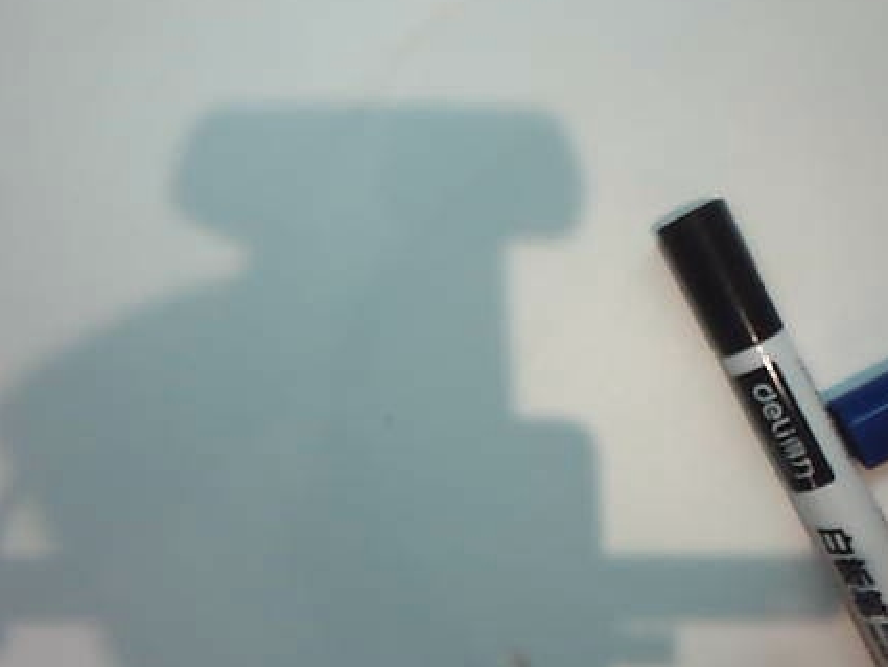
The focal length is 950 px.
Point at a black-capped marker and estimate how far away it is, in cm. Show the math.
Location: (705, 251)
Opposite edges: (808, 531), (871, 498)
Apparent span = √((871 − 808)² + (531 − 498)²) = 71 px
Actual span ≈ 1.5 cm
Depth = focal length × actual span ÷ apparent span = 950 × 1.5 ÷ 71 = 20.1 cm
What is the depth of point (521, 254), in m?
0.21
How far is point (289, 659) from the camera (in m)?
0.21
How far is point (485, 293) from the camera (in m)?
0.21
